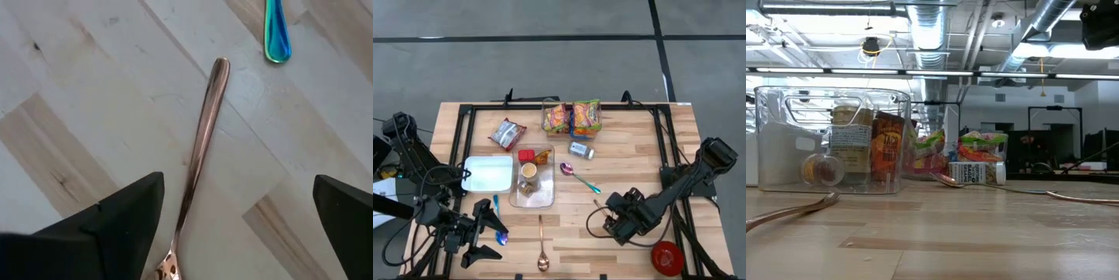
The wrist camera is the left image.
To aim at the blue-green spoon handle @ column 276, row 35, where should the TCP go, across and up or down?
Correction is 3.0 centimetres right and 6.3 centimetres up.
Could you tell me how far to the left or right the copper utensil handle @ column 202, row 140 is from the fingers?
2.1 centimetres left or so.
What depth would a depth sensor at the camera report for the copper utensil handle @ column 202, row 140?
16.9 centimetres.
